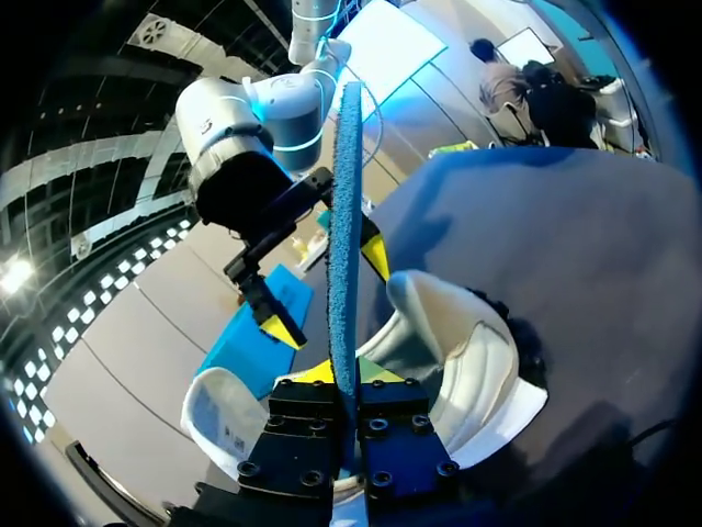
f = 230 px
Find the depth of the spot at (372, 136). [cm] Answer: Approx. 182.7 centimeters.
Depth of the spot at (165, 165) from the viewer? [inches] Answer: Approx. 151.5 inches.
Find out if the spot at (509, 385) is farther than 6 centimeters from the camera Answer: Yes.
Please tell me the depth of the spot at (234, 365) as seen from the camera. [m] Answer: Approx. 0.381 meters.
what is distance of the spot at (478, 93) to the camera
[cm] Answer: Approx. 128.0 centimeters.
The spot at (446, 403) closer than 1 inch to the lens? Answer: No.
